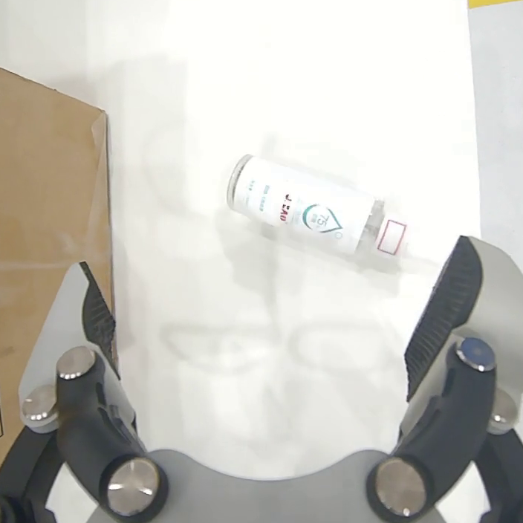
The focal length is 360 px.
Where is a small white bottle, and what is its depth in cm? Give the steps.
Pixel: (342, 219)
Edges: (229, 178), (404, 241)
Apparent size = sqrt((404 - 229)**2 + (241 - 178)**2) = 186 px
Physical size ~ 11.2 cm
Distance = focal length * physical size / apparent size = 360 * 11.2 / 186 = 21.7 cm
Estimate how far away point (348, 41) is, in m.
0.24
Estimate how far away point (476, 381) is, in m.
0.07
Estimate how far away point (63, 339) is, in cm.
8.8
